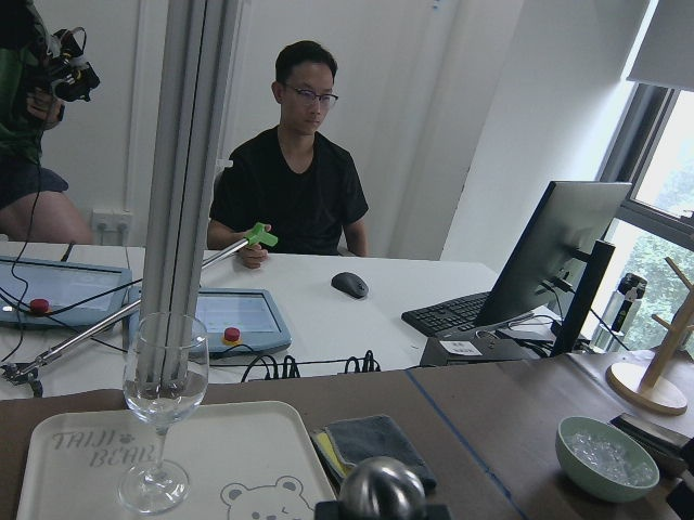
(1) Is the camera closer to the spot at (505, 21) than to the spot at (246, 189)? Write 1 for yes and 0 for no.
Solution: 0
(2) Camera-to-spot at (311, 390) range? (Unit: inches)
Solution: 29.5
(3) What's the z-distance of the spot at (81, 401) from the camera? (Unit: inches)
Solution: 24.2
(4) Which one is less deep in the scene, the spot at (67, 249) or the spot at (478, 147)?
Solution: spot at (67, 249)
(5) So how far is the spot at (505, 21) from the spot at (311, 390)? (Unit: inches)
Solution: 76.3
(6) The spot at (668, 350) and the spot at (478, 147): distance? (Unit: inches)
Solution: 58.1
(7) What's the camera depth reading for the spot at (668, 350)? (Unit: inches)
Solution: 38.3
